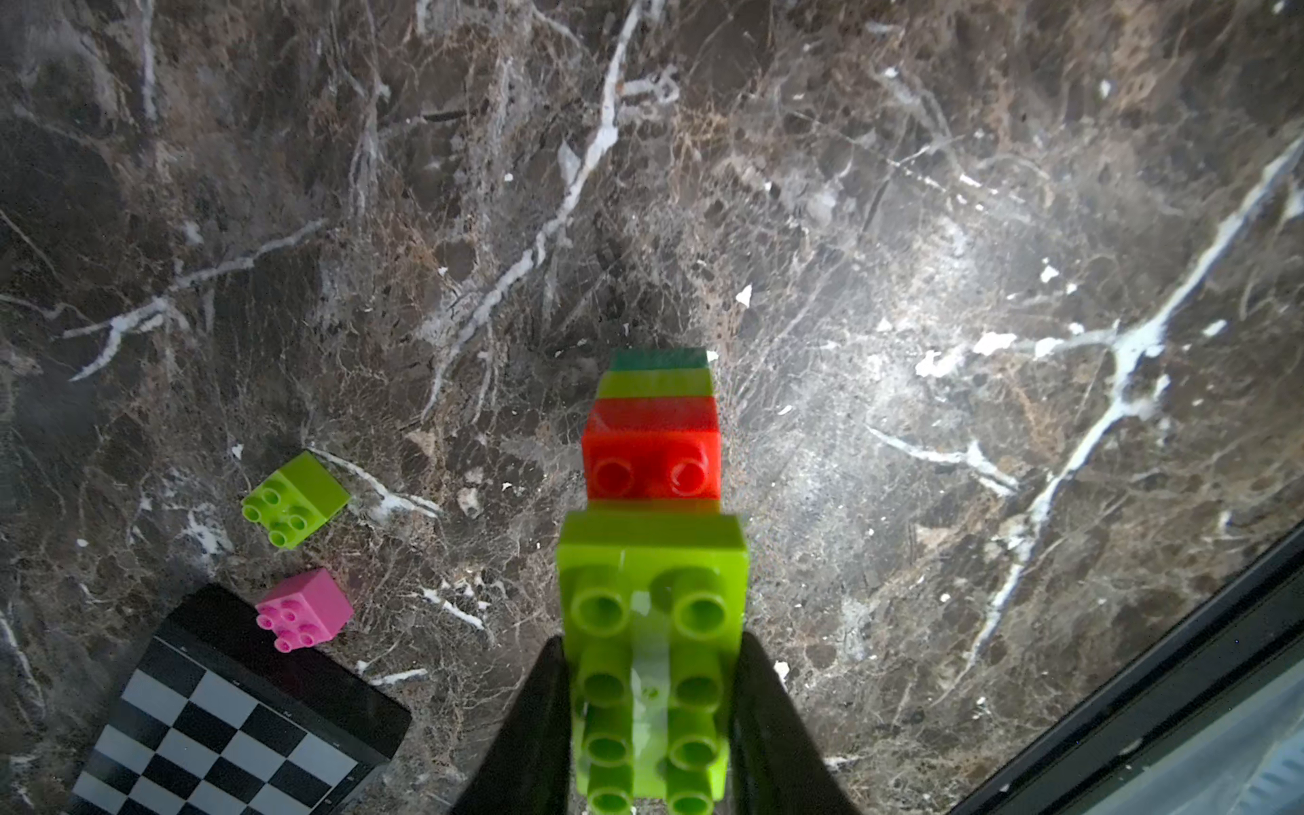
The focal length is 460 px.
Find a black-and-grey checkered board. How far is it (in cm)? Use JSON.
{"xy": [211, 735], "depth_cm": 27.2}
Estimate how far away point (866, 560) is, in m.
0.222
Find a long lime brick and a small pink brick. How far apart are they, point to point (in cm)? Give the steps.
Long lime brick: at (652, 564), depth ≈ 7.4 cm
Small pink brick: at (305, 609), depth ≈ 24.2 cm
Offset across the image ≈ 19.7 cm
Depth offset = 24.2 - 7.4 = 16.8 cm
Straight-line distance = √(offset across the image² + depth offset²) = √(19.7² + 16.8²) = 25.9 cm
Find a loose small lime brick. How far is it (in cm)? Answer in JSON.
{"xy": [296, 498], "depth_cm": 21.7}
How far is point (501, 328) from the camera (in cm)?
19.9
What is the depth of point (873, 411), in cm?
19.6
